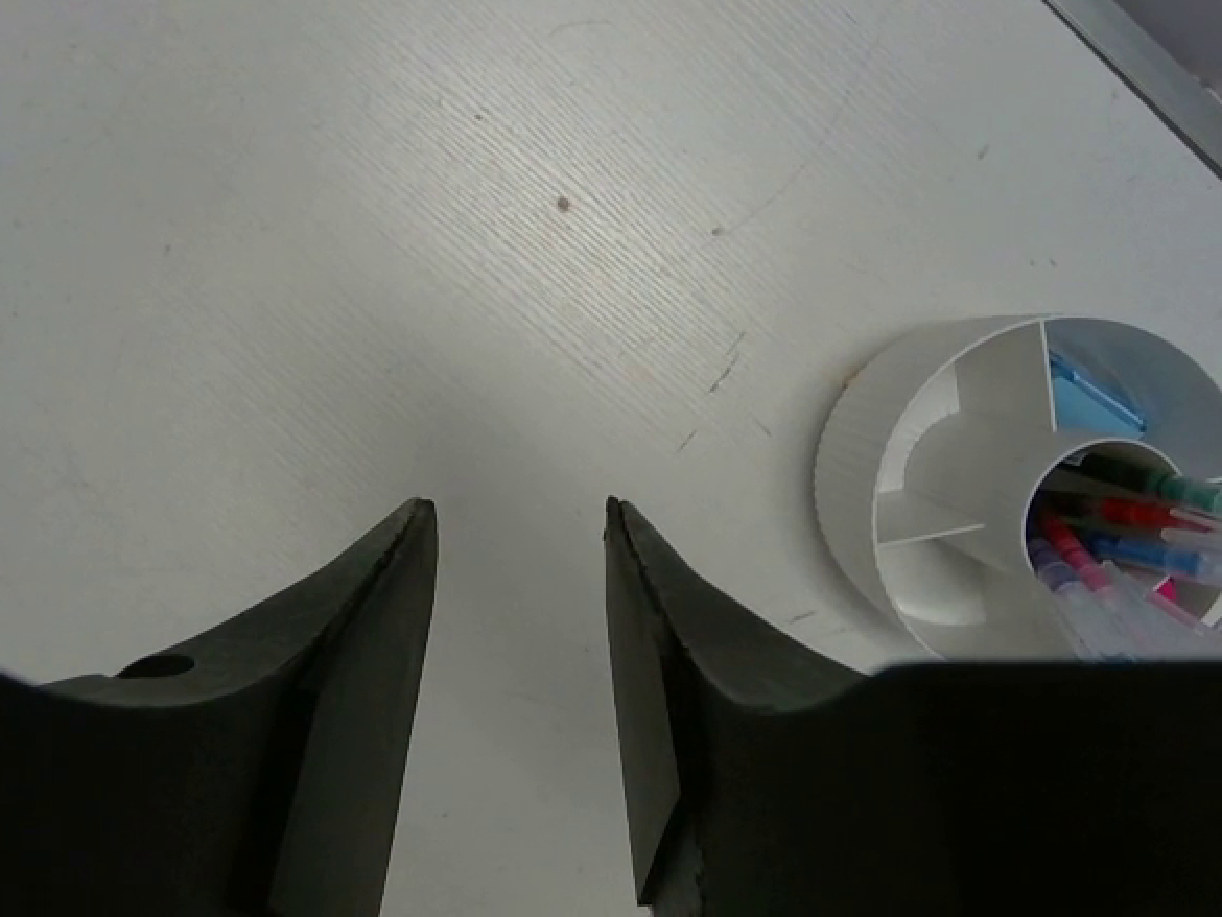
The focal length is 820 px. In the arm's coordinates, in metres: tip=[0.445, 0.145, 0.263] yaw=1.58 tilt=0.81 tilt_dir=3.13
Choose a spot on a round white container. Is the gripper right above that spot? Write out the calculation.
Round white container: at (941, 445)
Where the gripper would land: (531, 422)
Offset right in the picture ≈ 0.179 m
Offset up in the picture ≈ -0.006 m
Picture right, in the arm's axes = (cos(yaw), sin(yaw)) = (cos(1.58), sin(1.58)) = (-0.009, 1.000)
Picture up, in the arm's axes = (-sin(yaw), cos(yaw)) = (-1.000, -0.009)
Move = offset right × picture right + offset up × picture up = 0.179 × (-0.009, 1.000) + (-0.006) × (-1.000, -0.009) = (0.004, 0.179) m
Goal = tip + move = (0.445, 0.145) + (0.004, 0.179) = (0.449, 0.324) m
Distance to move = √(0.004² + 0.179²) = 0.179 m
Lined up (within 0.02 m)? 0.179 ≥ 0.02, so no
